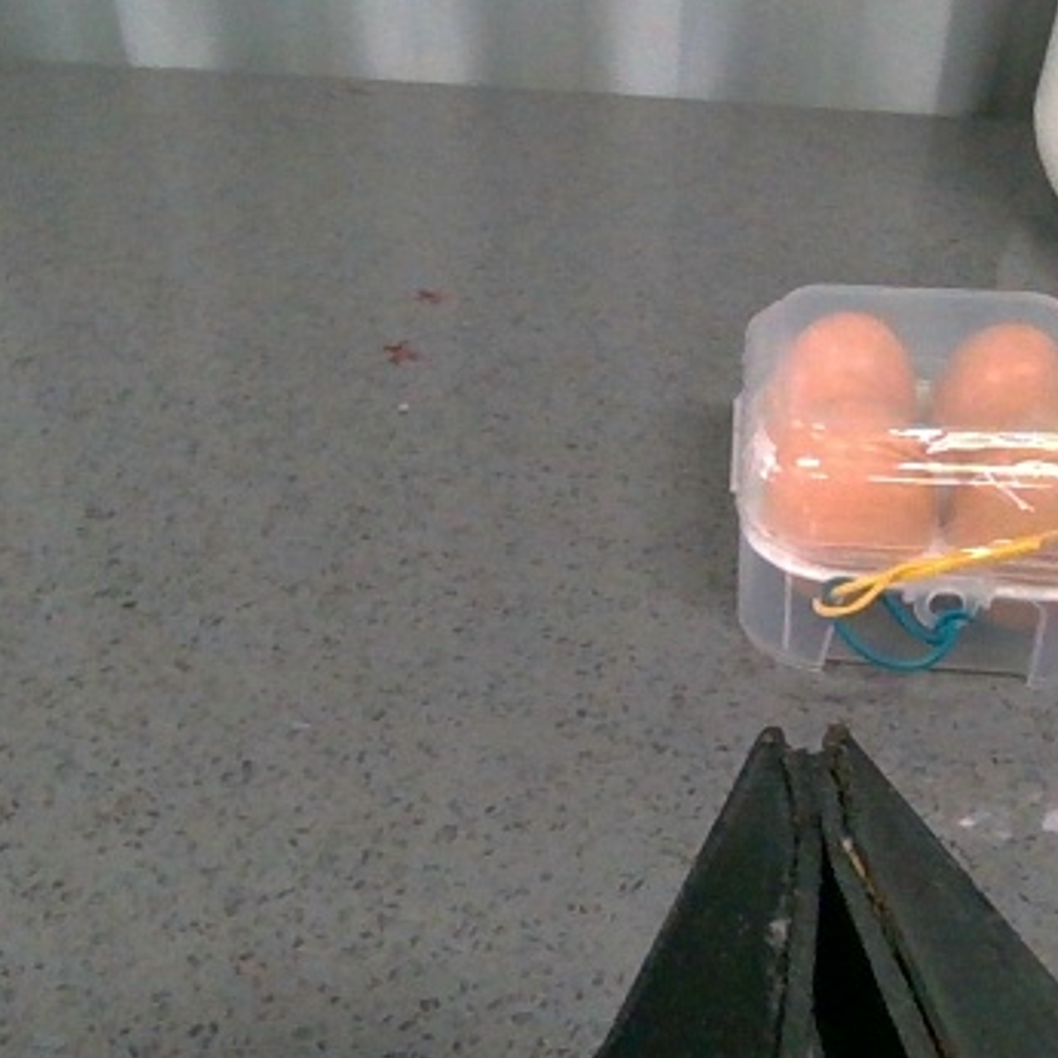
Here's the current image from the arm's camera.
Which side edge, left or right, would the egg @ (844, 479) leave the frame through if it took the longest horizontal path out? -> left
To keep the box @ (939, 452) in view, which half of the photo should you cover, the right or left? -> left
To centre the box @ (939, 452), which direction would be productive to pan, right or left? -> right
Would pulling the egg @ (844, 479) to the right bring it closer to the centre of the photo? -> no
